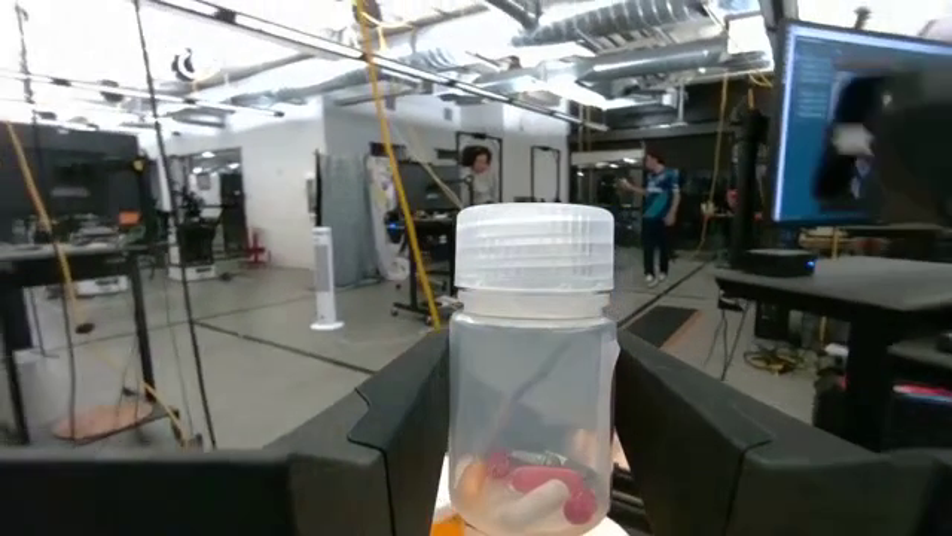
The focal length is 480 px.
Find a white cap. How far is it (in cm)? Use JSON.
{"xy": [533, 246], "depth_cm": 9.2}
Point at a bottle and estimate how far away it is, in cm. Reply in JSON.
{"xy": [533, 343], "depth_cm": 9.1}
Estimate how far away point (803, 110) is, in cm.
97.4
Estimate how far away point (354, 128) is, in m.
5.580
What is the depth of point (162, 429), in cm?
235.6
